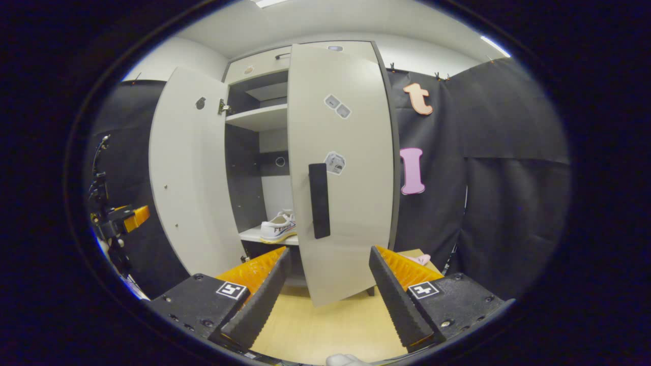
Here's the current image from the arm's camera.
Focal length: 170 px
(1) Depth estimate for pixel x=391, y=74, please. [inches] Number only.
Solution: 31.2
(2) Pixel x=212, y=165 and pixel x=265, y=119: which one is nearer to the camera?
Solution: pixel x=212, y=165
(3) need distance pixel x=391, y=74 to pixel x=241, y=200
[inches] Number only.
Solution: 48.5
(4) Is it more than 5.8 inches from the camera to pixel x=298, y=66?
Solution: Yes.
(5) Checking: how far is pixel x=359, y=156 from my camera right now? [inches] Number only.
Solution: 13.5
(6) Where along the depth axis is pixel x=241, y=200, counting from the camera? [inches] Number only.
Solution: 21.3
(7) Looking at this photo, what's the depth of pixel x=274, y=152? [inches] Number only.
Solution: 27.5
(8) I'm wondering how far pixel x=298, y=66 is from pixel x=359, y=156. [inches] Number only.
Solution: 11.6
